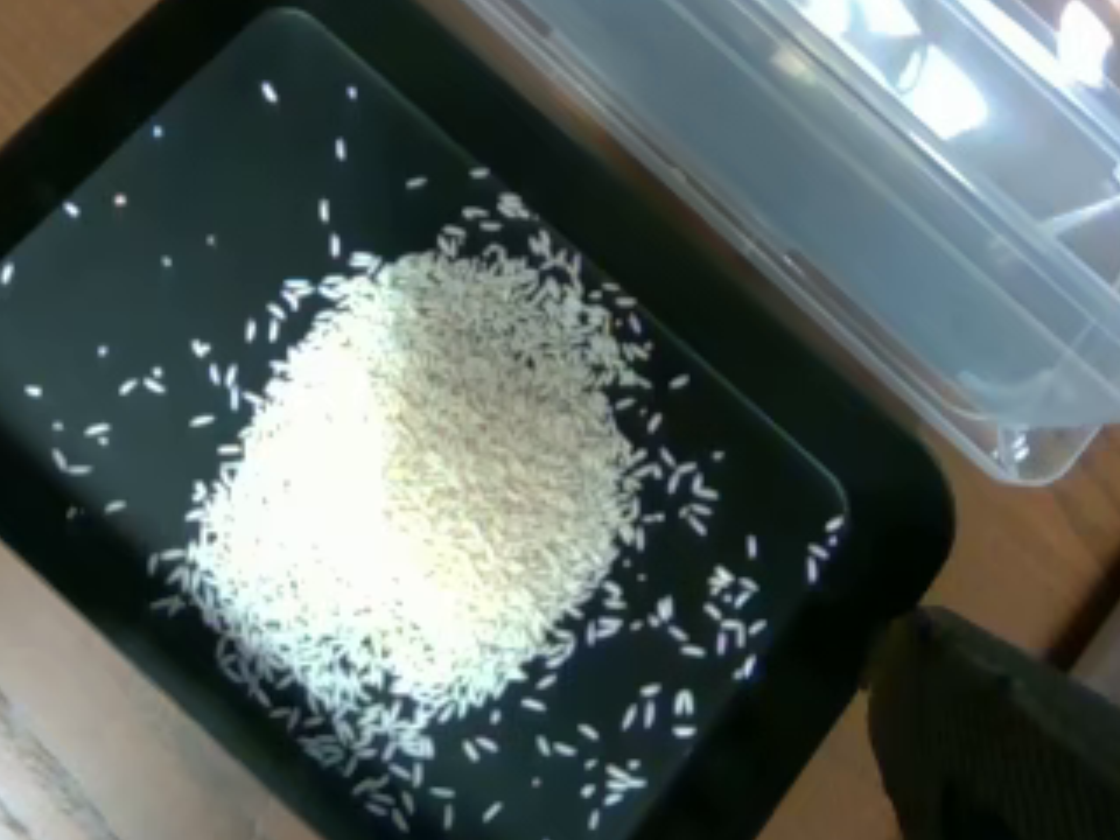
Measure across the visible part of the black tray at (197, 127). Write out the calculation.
Physical span: about 28.3 cm
Opposite edges: (49, 110), (782, 792)
Span in the image = sqrt((782 - 49)^2 + (792 - 110)^2) = 1001 px
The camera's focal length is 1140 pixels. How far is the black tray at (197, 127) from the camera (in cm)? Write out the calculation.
Depth = focal length * physical span / span in the image = 1140 * 28.3 / 1001 = 32.2 cm
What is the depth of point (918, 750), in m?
0.09
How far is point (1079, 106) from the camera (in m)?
0.39
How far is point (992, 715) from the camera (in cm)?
7.8
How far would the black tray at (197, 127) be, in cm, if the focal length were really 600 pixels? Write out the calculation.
Depth = focal length * physical span / span in the image = 600 * 28.3 / 1001 = 17.0 cm
